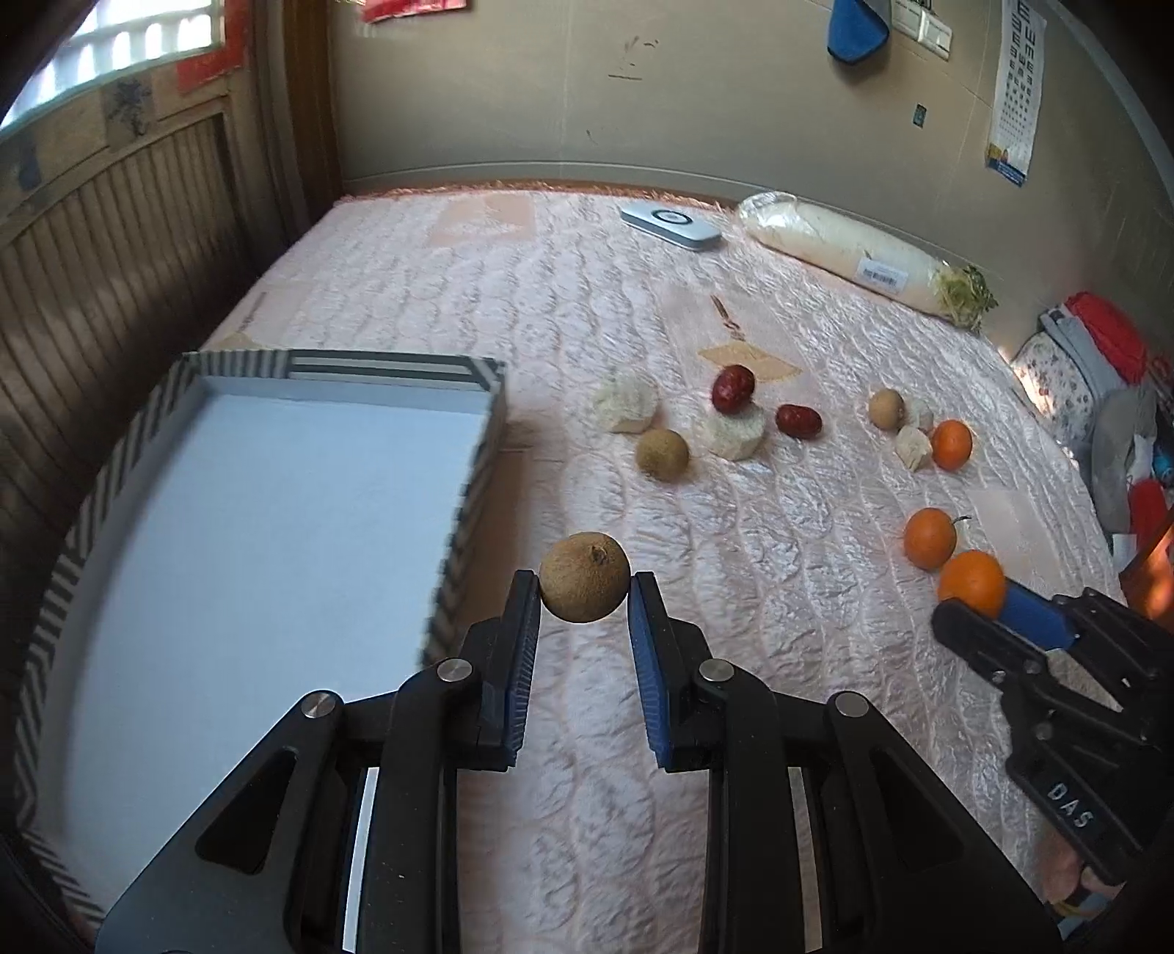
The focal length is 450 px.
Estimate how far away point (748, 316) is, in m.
0.319
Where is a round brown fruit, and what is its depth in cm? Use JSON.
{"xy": [585, 574], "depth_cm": 11.2}
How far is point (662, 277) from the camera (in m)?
0.341
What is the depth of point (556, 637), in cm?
16.4
